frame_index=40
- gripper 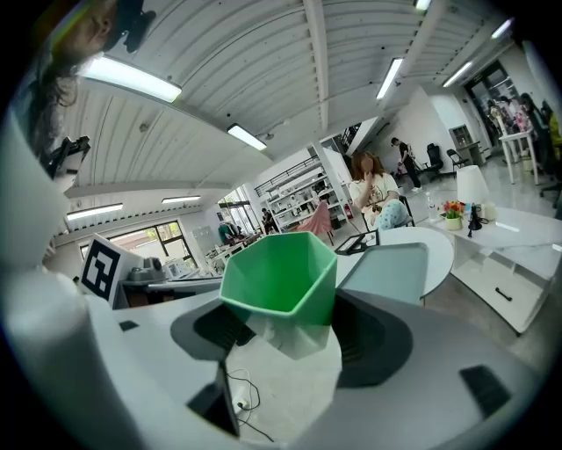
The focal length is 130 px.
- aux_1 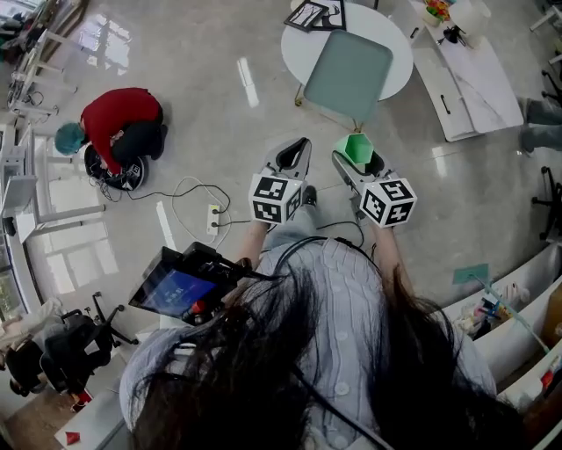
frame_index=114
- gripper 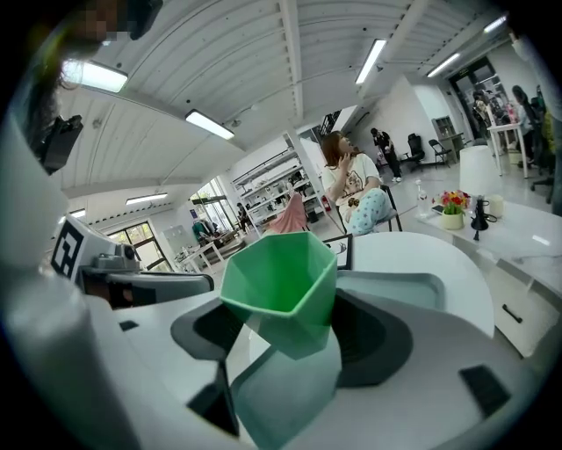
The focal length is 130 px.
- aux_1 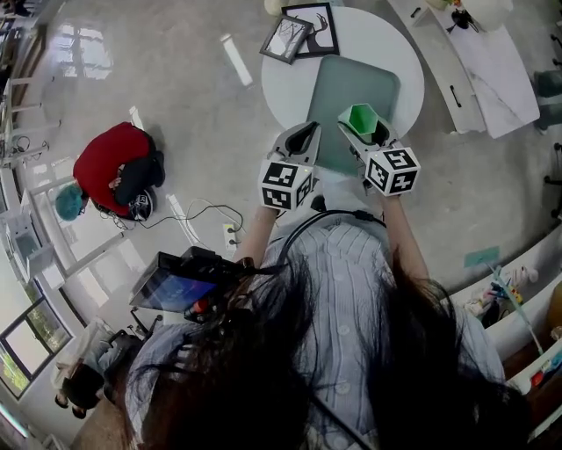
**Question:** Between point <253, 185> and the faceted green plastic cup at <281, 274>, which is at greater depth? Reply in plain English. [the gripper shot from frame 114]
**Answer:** Given point <253, 185> and the faceted green plastic cup at <281, 274>, the farther one from the lens is point <253, 185>.

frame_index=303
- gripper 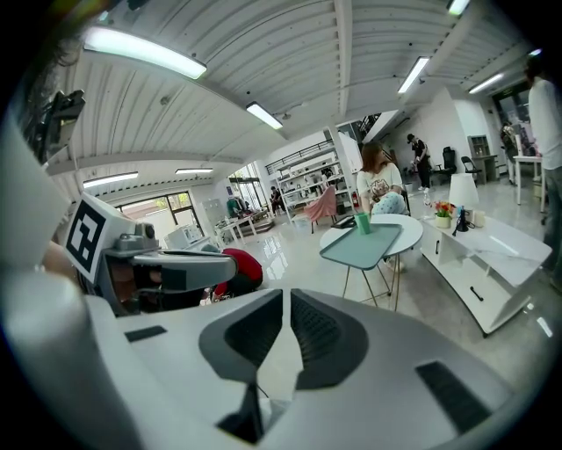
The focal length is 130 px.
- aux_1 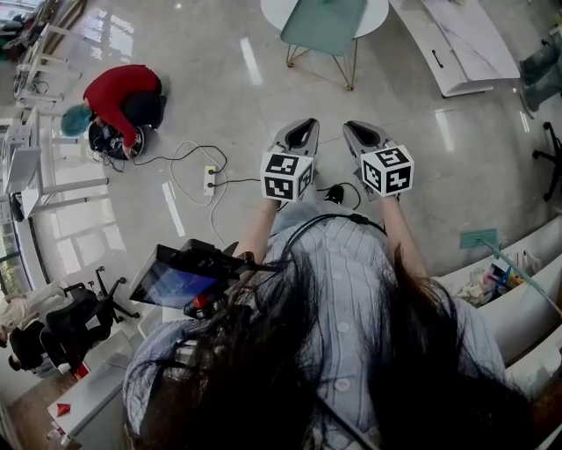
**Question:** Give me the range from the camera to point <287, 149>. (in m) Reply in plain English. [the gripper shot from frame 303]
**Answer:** The camera is separated from point <287, 149> by 4.95 m.

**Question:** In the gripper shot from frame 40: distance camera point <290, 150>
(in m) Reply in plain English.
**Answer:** Looking through the camera, point <290, 150> is about 3.82 m away.

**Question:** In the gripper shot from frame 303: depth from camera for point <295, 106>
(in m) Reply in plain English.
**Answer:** Seen from the camera, point <295, 106> lies at a depth of 2.24 m.

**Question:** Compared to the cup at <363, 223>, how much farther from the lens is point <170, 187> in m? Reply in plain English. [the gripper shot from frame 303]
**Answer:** The additional distance from the camera to point <170, 187>, beyond the cup at <363, 223>, is 3.22 m.

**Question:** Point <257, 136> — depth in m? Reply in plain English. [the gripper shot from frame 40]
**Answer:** The camera's distance to point <257, 136> comes out to 2.61 m.

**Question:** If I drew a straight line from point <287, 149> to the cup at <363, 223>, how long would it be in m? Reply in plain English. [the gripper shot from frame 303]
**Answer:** In the real scene, point <287, 149> and the cup at <363, 223> are separated by 5.34 m, point to point.

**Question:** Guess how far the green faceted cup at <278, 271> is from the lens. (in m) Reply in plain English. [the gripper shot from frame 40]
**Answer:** Judging by eye, the green faceted cup at <278, 271> is 0.10 m from the camera.

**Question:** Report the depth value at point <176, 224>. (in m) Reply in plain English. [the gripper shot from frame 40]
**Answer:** Point <176, 224> has a depth from the camera of 4.26 m.

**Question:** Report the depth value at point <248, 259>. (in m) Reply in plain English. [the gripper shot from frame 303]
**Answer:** Point <248, 259> sits 1.52 m from the camera.

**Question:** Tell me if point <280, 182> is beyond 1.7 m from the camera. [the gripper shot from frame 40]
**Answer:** Yes

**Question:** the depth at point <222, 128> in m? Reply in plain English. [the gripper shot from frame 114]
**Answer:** The camera's distance to point <222, 128> comes out to 1.90 m.

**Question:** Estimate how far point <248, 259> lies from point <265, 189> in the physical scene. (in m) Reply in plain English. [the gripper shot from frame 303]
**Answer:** Point <265, 189> and point <248, 259> sit about 4.20 m from each other.

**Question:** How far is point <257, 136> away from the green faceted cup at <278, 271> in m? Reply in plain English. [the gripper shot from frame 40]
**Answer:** The segment joining point <257, 136> and the green faceted cup at <278, 271> has a length of 3.26 m.

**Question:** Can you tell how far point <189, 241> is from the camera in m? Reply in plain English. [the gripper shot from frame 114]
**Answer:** Looking through the camera, point <189, 241> is about 4.30 m away.

